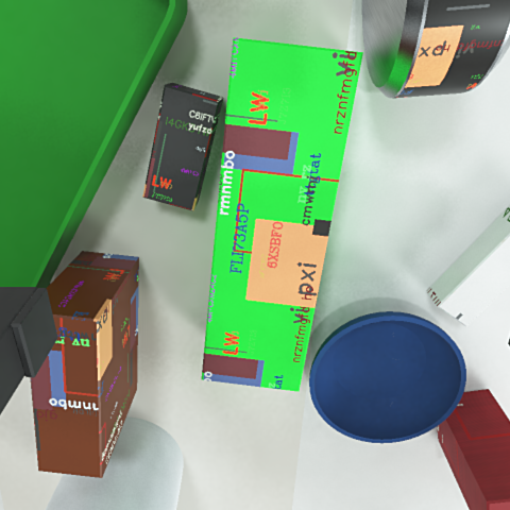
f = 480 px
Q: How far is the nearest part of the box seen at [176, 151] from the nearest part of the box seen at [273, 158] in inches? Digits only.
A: 0.2
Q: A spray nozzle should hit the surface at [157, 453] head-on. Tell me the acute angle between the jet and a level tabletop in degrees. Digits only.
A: 2
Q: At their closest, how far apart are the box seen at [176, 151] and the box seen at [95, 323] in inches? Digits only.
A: 1.6
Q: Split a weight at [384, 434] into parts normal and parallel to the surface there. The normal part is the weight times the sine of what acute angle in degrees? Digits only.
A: 14
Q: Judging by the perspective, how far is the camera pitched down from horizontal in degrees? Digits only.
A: 68
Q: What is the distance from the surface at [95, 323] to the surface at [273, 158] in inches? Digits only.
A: 4.0
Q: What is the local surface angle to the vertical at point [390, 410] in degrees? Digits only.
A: 45
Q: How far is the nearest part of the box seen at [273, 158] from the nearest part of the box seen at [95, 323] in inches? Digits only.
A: 1.7
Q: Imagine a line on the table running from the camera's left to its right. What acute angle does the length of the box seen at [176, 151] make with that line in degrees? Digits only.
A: 74
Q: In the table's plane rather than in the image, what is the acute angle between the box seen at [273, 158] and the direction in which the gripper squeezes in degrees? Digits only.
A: 84
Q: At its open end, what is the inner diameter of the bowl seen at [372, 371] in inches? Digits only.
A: 3.0
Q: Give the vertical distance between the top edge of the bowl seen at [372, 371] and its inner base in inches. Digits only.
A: 0.7
